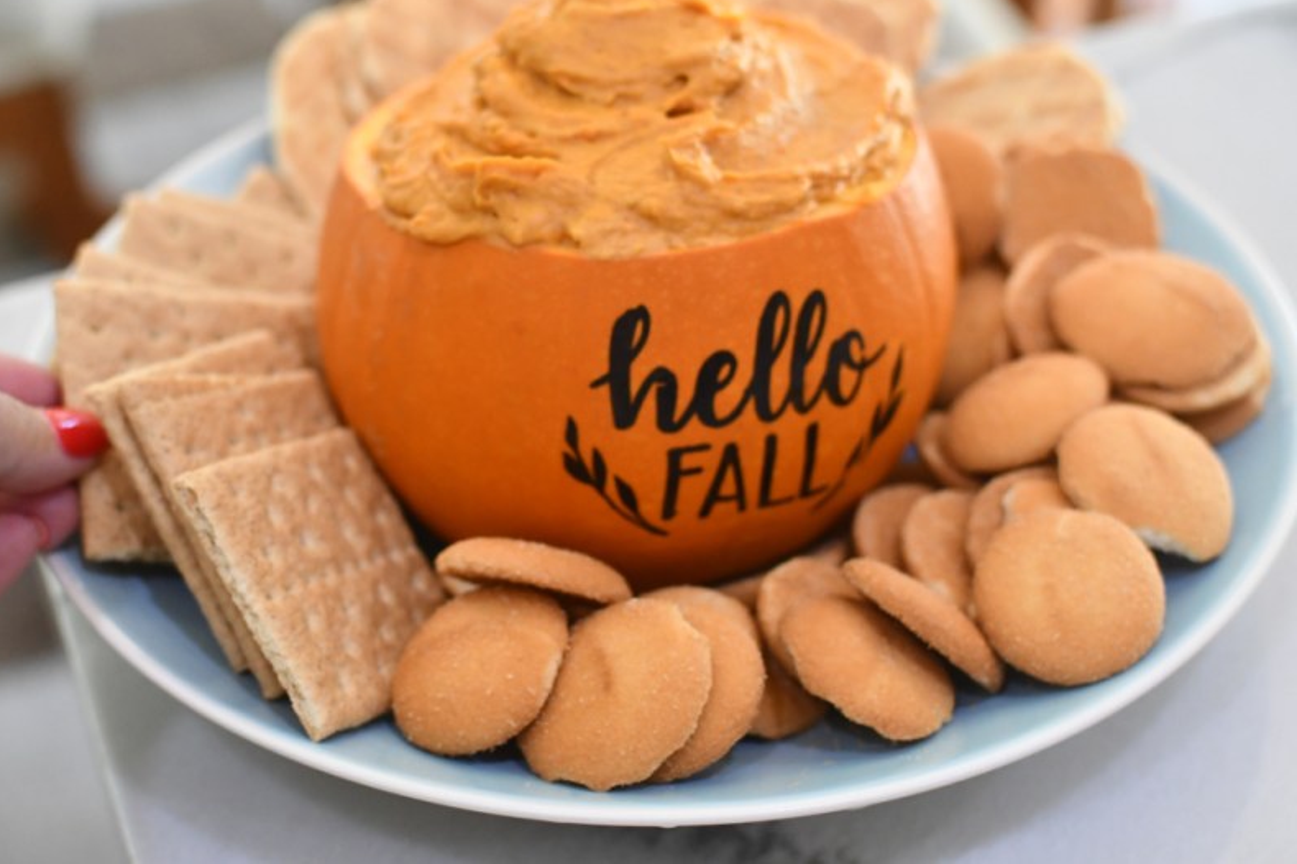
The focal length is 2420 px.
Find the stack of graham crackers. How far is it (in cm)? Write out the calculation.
Location: (238, 449)
Edge pixels: (135, 197), (352, 725)
Apparent size = √((352 - 135)² + (725 - 197)²) = 571 px
Real size ≈ 13.2 cm
Distance from the camera = focal length × real size / apparent size = 2420 × 13.2 / 571 = 55.9 cm
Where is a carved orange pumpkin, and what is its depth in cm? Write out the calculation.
Location: (637, 375)
Edge pixels: (327, 375), (938, 370)
Apparent size = √((938 - 327)² + (375 - 370)²) = 611 px
Real size ≈ 13.8 cm
Distance from the camera = focal length × real size / apparent size = 2420 × 13.8 / 611 = 54.7 cm
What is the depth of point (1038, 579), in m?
0.520
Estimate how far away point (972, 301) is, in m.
0.614
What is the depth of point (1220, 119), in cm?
75.3
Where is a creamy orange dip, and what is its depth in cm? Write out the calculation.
Location: (637, 125)
Edge pixels: (352, 160), (908, 105)
Apparent size = √((908 - 352)² + (160 - 105)²) = 559 px
Real size ≈ 12.6 cm
Distance from the camera = focal length × real size / apparent size = 2420 × 12.6 / 559 = 54.5 cm
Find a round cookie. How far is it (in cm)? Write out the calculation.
Location: (1153, 319)
Edge pixels: (1048, 299), (1255, 337)
Apparent size = √((1255 - 1048)² + (337 - 299)²) = 210 px
Real size ≈ 5.0 cm
Distance from the camera = focal length × real size / apparent size = 2420 × 5.0 / 210 = 57.6 cm
